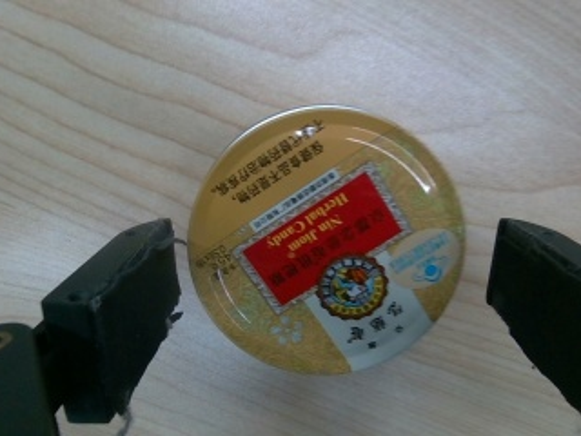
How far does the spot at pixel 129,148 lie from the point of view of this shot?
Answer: 11.5 cm.
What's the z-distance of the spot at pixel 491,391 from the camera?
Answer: 13.3 cm.
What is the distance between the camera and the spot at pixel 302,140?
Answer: 9.1 cm.
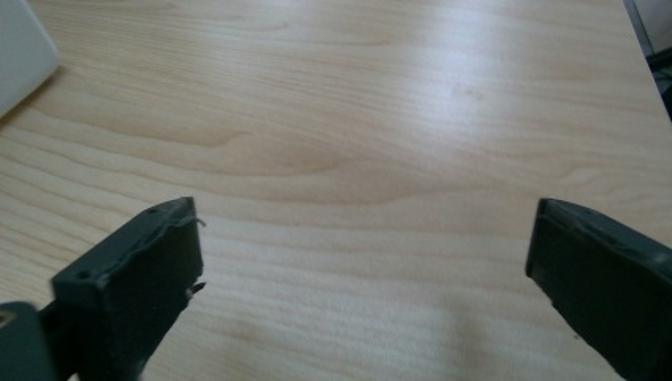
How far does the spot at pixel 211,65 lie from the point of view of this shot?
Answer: 19.2 cm.
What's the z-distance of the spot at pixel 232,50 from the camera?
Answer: 20.2 cm.
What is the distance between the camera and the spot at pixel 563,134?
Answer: 16.4 cm.
